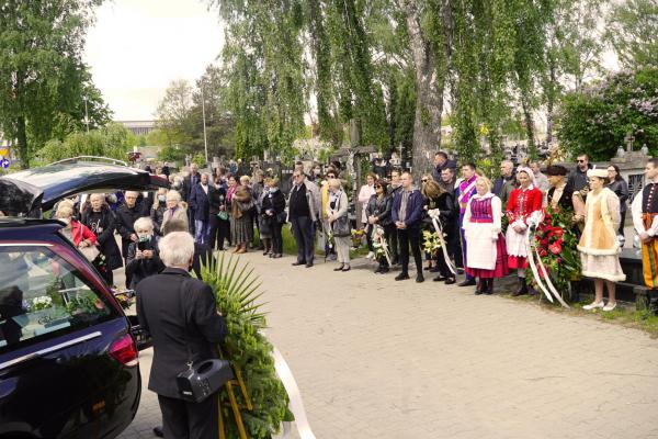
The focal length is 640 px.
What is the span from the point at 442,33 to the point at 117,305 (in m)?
11.5

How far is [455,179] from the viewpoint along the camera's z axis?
12.4 meters

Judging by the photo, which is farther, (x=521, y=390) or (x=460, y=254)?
(x=460, y=254)

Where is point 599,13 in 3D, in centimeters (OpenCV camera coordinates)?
(1777, -1352, 4178)

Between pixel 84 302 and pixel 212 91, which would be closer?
pixel 84 302

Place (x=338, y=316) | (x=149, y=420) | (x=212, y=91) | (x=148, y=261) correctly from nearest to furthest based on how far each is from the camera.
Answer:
(x=149, y=420) → (x=148, y=261) → (x=338, y=316) → (x=212, y=91)

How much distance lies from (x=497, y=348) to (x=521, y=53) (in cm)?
862

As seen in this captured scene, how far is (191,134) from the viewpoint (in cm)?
7219

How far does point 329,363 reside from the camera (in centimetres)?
724

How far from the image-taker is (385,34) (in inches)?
1104

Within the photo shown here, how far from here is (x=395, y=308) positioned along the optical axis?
9656mm

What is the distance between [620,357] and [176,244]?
17.2 ft

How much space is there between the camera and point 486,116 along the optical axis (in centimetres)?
1388

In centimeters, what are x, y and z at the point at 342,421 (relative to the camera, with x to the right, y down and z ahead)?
(12, 179, 561)

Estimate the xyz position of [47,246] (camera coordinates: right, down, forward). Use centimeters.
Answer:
(-181, 17, 409)

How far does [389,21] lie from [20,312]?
25159 mm

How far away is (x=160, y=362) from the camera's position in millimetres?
3988

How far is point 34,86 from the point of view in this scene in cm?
3266

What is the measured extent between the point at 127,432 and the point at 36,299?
2140mm

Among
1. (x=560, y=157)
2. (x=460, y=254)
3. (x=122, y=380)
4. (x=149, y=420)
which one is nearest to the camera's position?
(x=122, y=380)

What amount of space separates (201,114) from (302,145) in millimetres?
43187

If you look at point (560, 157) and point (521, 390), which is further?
point (560, 157)

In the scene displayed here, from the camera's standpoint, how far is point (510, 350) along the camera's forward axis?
735 cm
